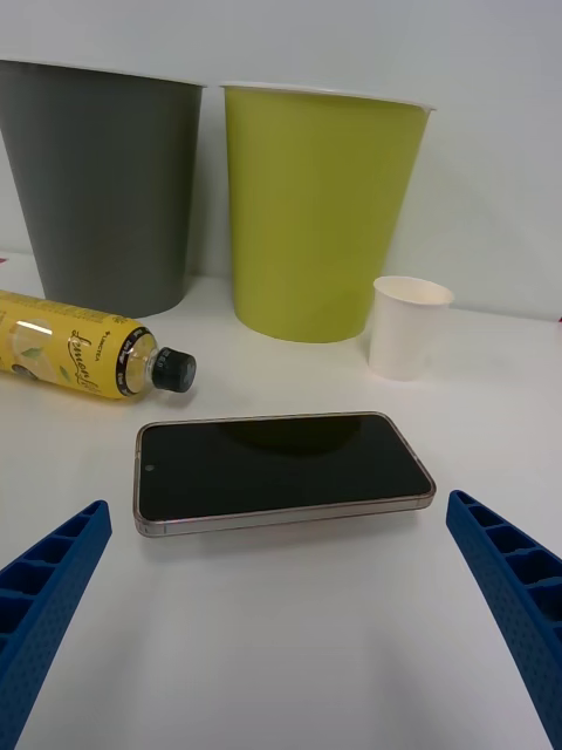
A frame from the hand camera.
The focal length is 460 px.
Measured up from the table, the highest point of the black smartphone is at 3.9 centimetres.
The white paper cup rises 8.2 centimetres from the table.
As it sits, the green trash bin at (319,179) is 22.3 centimetres tall.
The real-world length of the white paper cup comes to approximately 9.9 centimetres.
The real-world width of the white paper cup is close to 6.0 centimetres.
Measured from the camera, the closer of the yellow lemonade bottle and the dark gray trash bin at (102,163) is the yellow lemonade bottle.
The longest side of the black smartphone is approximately 16.2 centimetres.
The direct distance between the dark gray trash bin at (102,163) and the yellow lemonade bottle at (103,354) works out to 19.1 centimetres.
